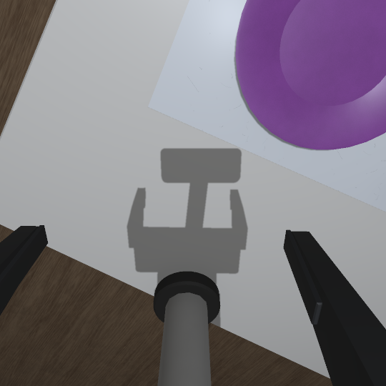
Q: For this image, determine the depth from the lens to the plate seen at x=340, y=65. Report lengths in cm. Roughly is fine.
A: about 32 centimeters
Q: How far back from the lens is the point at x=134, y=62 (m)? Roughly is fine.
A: about 0.32 meters
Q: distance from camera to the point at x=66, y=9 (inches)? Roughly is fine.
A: about 12 inches
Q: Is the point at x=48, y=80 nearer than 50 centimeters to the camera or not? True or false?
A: true
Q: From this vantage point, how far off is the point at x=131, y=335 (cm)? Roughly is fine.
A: about 159 centimeters
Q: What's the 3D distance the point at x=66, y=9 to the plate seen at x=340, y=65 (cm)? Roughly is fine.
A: about 26 centimeters
